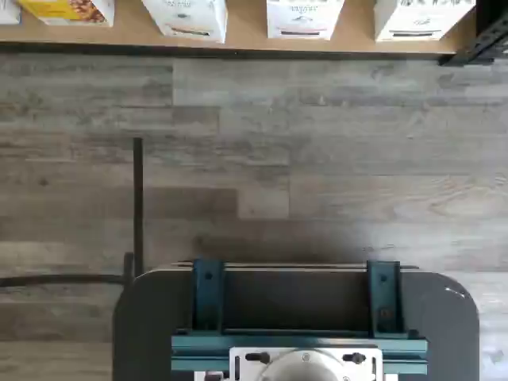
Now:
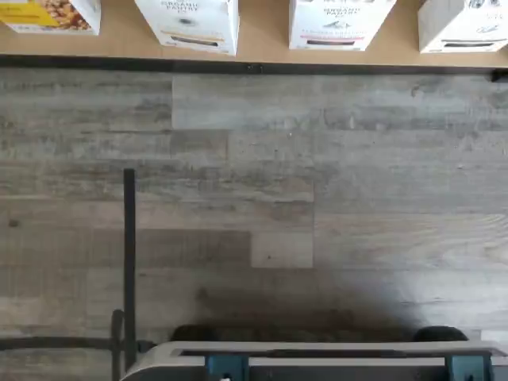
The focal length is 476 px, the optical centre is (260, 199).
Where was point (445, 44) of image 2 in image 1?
[393, 34]
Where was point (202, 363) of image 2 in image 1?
[191, 269]
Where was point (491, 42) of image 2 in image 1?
[431, 32]
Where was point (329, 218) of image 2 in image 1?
[302, 179]
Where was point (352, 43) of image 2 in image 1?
[318, 33]
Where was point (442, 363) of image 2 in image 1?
[365, 270]
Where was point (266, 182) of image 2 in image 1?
[250, 149]
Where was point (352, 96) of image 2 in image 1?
[322, 77]
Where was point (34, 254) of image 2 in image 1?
[60, 207]
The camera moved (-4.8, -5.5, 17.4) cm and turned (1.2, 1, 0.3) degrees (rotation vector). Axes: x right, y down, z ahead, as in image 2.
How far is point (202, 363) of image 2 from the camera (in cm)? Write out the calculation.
In image 1: (191, 269)
Lens distortion: small
Corrected for the turn = (191, 269) rotated by (-1.2, -1, -0.3) degrees = (183, 280)
Shift in y = 280 − 363 = -83 px
Pixels from centre = 280 − 199 = 81 px
Depth = (focal length × move down − pixels from centre × move ahead) / shift = (476 × (-5.5) − 81 × 17.4) / (-83) = (-2618 − 1409.4) / (-83) = -4027.4 / (-83) = 48.5 cm
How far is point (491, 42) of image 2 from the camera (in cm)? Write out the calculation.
In image 1: (431, 32)
Lens distortion: small
Corrected for the turn = (431, 32) rotated by (-1.2, -1, -0.3) degrees = (420, 43)
Shift in x = 420 − 491 = -71 px
Pixels from centre = 420 − 260 = 160 px
Depth = (focal length × move right − pixels from centre × move ahead) / shift = (476 × (-4.8) − 160 × 17.4) / (-71) = (-2284.8 − 2784) / (-71) = -5068.8 / (-71) = 71.4 cm
